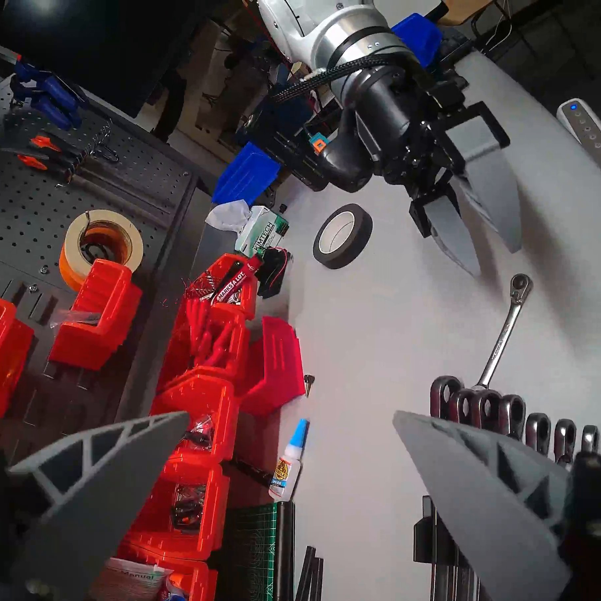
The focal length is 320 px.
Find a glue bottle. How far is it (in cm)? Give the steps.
Location: (288, 468)
Edge pixels: (277, 500), (303, 418)
Apparent size = √((303 - 277)² + (500 - 418)²) = 86 px
Real size ≈ 10.9 cm
Distance = focal length · real size / apparent size = 320 · 10.9 / 86 = 40.6 cm
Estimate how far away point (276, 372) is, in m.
0.45
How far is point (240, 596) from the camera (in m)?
0.40
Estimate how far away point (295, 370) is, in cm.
48.8
